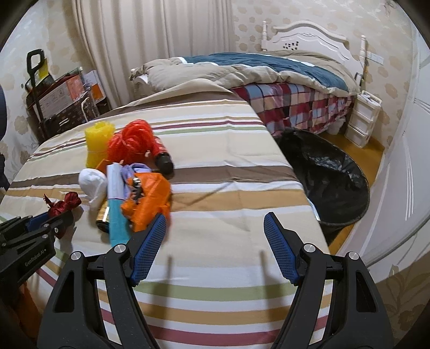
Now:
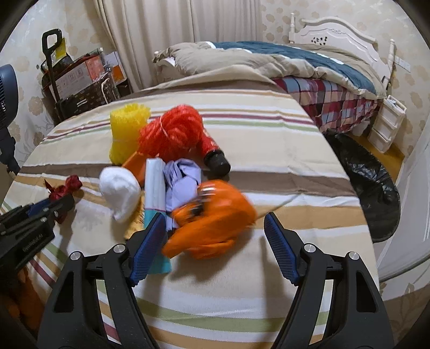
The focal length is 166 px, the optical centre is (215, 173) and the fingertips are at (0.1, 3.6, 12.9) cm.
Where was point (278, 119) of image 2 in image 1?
[226, 123]
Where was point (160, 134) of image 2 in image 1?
[120, 144]
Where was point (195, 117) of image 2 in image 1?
[145, 128]
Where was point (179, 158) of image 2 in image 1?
[133, 162]
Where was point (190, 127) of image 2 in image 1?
[141, 137]
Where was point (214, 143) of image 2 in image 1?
[162, 148]
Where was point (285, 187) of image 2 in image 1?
[220, 177]
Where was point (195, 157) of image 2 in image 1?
[150, 161]
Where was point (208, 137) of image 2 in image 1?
[158, 143]
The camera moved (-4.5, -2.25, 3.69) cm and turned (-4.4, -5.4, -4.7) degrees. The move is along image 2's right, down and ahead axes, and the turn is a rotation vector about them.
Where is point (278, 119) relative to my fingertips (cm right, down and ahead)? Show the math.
Match in image 1: (226, 123)
Lens distortion: too large to triangulate
Depth by eye: about 23.7 cm
Right of the camera: about 9.9 cm
Down from the camera: about -8.4 cm
Offset = (right, down, depth) - fingertips = (9.9, -8.4, 23.7) - (0.1, 3.6, 12.9) = (9.8, -12.0, 10.8) cm
Between the fingers? no
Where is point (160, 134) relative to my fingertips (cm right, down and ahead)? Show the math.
Match in image 1: (120, 144)
Lens distortion: too large to triangulate
Depth by eye: about 15.0 cm
Right of the camera: about -5.3 cm
Down from the camera: about -3.7 cm
Offset = (right, down, depth) - fingertips = (-5.3, -3.7, 15.0) - (0.1, 3.6, 12.9) = (-5.4, -7.3, 2.1) cm
Between the fingers? no
